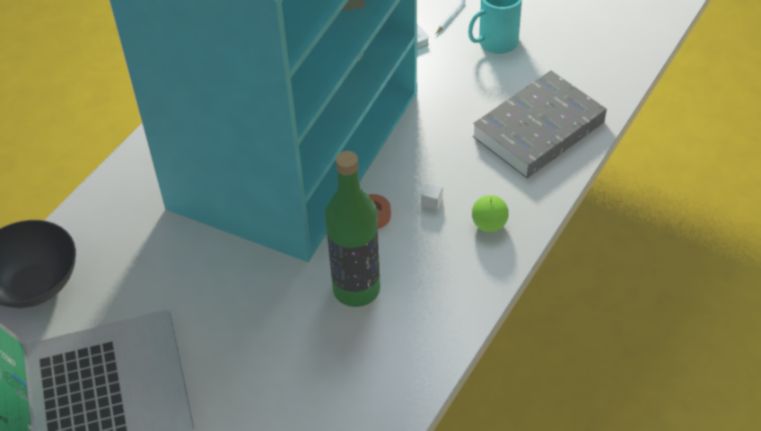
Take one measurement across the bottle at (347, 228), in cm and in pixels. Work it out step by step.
Physical span ≈ 7.3 cm
Opposite edges: (327, 230), (377, 227)
Span in pixels = √((377 - 327)² + (230 - 227)²) = 50 px
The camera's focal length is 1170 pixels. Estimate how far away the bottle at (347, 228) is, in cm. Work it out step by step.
Distance = focal length × physical span / span in pixels = 1170 × 7.3 / 50 = 170.8 cm
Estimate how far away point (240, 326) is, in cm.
180.6
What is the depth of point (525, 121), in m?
2.021
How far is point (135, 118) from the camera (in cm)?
308.0
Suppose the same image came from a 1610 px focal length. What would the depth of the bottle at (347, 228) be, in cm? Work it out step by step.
Distance = focal length × physical span / span in pixels = 1610 × 7.3 / 50 = 235.1 cm
